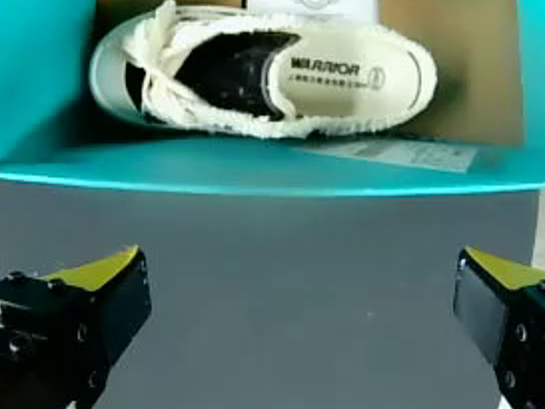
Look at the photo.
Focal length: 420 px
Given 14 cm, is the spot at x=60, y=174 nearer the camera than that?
no
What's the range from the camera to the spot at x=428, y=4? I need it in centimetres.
about 30.7 cm
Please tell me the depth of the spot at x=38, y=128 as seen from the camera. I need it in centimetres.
about 26.4 cm
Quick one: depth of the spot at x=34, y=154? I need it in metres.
about 0.261 m
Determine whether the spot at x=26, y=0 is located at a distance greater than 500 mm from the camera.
no
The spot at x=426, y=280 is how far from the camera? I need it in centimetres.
about 36.9 cm
